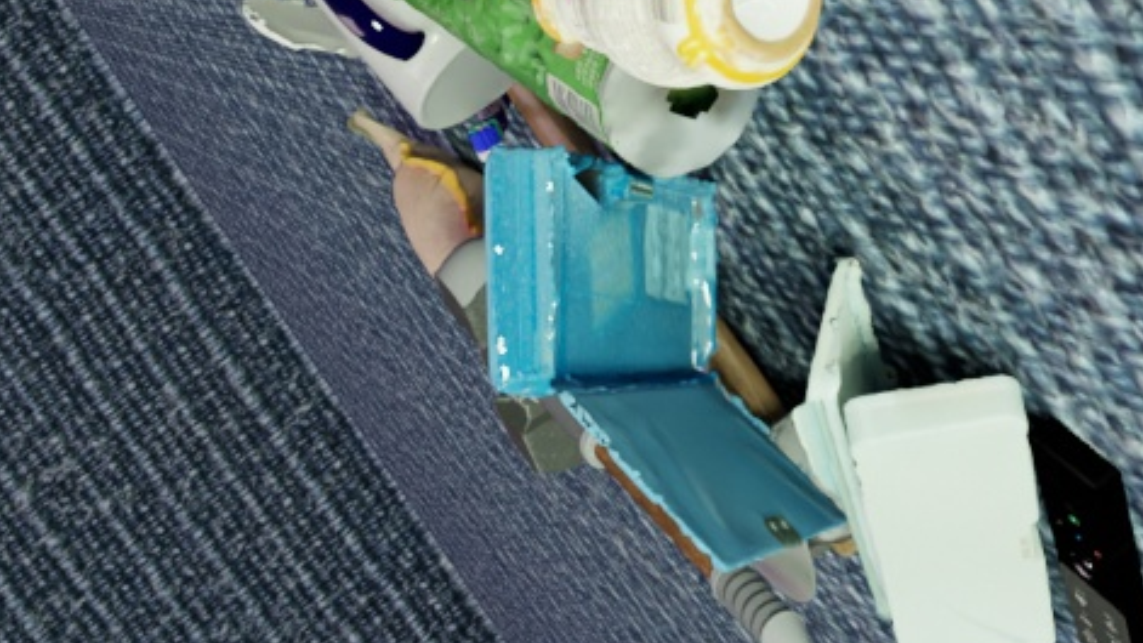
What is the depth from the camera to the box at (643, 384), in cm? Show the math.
Opposite edges: (552, 148), (721, 569)
Real size across the view: about 17.7 cm
Size in pixels = sqrt((721 - 552)^2 + (569 - 148)^2) = 454 px
Focal length: about 2230 px
Distance from the camera = focal length * real size / size in pixels = 2230 * 17.7 / 454 = 86.9 cm
